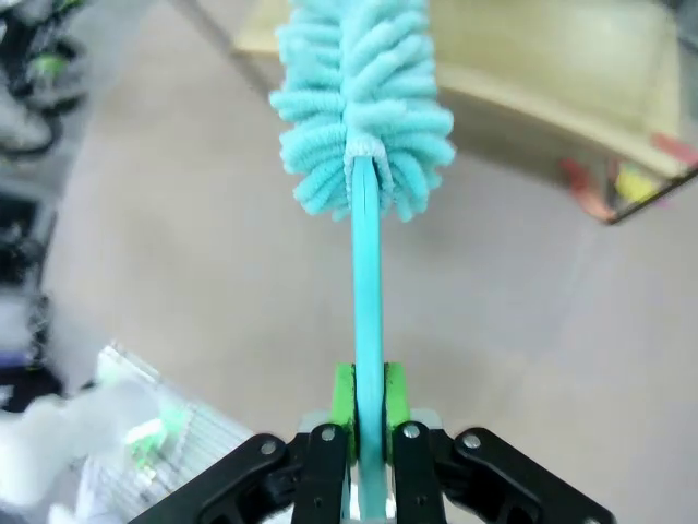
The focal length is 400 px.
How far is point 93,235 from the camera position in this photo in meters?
0.539

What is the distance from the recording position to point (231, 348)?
0.467 m

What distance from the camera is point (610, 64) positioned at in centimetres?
23.9

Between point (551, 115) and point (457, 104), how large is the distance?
198 millimetres

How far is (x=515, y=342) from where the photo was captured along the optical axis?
392 millimetres

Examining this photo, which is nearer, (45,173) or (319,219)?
(319,219)

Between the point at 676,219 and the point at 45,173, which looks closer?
the point at 676,219

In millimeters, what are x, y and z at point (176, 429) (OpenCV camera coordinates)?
(-309, 286, 628)

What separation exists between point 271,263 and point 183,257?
13.0cm

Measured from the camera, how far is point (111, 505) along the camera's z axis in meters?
0.675

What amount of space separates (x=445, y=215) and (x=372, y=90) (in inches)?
12.26

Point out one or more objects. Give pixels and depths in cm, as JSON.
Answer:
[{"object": "duster handle", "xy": [365, 317], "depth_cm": 12.5}]

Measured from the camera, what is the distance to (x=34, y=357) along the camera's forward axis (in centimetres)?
164.3

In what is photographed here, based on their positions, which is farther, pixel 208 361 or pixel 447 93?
pixel 208 361

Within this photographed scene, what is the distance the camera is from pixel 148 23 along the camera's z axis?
0.555m

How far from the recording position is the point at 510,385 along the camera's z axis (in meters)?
0.389

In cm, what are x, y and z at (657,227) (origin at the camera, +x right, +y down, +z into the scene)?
(36.4, -5.1, 35.9)

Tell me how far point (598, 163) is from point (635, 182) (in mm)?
53
